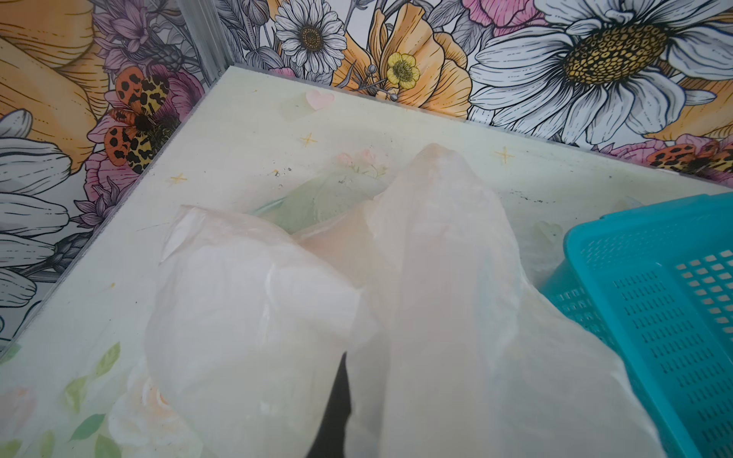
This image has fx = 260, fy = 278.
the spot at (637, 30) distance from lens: 33 cm
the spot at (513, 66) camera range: 40 cm
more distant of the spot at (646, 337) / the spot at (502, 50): The spot at (502, 50)
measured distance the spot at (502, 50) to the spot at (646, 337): 40 cm
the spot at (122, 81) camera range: 36 cm
